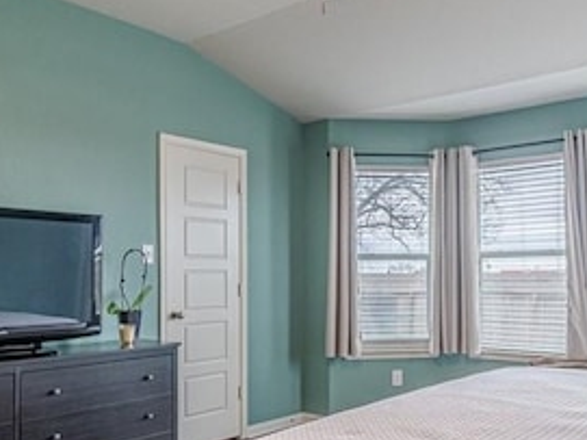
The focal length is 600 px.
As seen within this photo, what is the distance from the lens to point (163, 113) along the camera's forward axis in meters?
4.04

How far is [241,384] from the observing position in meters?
4.35

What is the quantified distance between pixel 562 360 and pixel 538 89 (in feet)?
5.90

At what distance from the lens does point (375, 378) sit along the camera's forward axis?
14.9 feet

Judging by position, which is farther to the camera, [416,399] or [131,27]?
[131,27]

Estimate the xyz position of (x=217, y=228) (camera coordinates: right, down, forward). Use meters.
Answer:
(-0.50, 0.08, 4.31)

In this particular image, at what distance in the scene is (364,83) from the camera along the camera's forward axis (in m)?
4.09

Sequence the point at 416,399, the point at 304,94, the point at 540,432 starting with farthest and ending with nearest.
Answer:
the point at 304,94 → the point at 416,399 → the point at 540,432

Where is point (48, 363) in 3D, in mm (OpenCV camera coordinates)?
(-1109, 675, 2918)

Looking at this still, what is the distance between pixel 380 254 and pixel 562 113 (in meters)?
1.68

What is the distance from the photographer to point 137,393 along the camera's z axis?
127 inches

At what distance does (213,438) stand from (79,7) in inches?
110

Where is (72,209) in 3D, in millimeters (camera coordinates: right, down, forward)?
(-1209, -43, 3604)

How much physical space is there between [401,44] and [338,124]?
4.00 ft

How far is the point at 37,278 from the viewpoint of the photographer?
315 centimetres

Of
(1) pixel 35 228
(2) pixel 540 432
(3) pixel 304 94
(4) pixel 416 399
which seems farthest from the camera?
(3) pixel 304 94

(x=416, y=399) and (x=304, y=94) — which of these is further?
(x=304, y=94)

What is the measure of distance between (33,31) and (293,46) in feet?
4.68

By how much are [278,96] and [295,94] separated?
6.7 inches

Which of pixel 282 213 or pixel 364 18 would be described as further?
pixel 282 213

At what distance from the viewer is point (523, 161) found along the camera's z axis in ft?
13.9

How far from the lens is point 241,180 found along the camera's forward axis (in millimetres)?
4466

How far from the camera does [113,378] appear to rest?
3.14 metres
